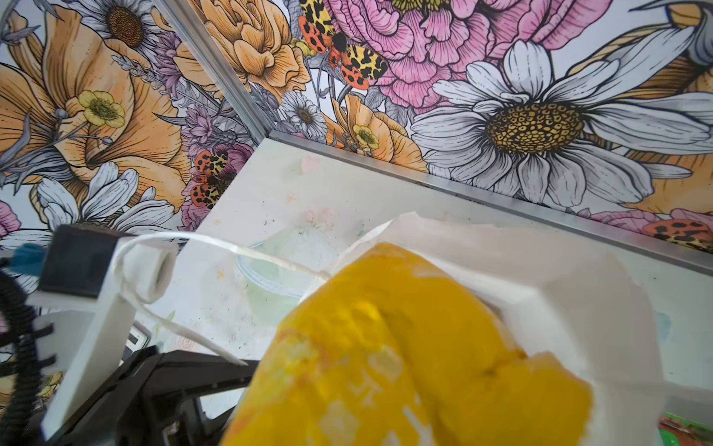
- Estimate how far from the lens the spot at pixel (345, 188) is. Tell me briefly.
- About 53.6 centimetres.
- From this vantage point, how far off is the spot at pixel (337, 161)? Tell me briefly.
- Roughly 57.5 centimetres.
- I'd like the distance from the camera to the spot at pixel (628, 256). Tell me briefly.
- I'd estimate 34.3 centimetres.
